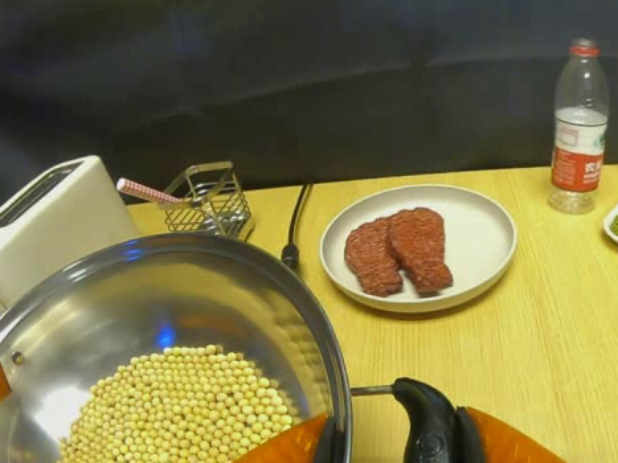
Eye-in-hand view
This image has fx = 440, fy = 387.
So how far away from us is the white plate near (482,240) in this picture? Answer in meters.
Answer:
0.420
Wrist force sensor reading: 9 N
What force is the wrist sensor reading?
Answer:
The wrist force sensor reads 9 N.
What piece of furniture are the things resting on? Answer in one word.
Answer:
Table
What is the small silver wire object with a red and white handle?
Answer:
A small wire basket
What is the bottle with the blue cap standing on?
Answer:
The bottle's cap is red; it's on the table.
